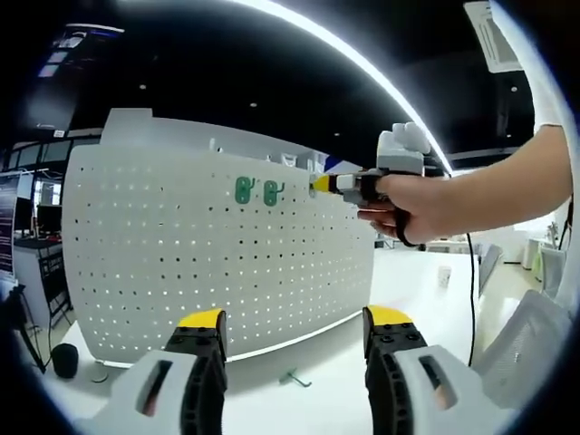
Measured from the camera, the point at 420,124 is 88.4 in away.
The point at 419,107 appears at a camera distance of 83.2 in.
From where the picture was taken, the point at 279,67 is about 66.5 in away.
The camera depth at the point at 393,227 is 10.2 in.
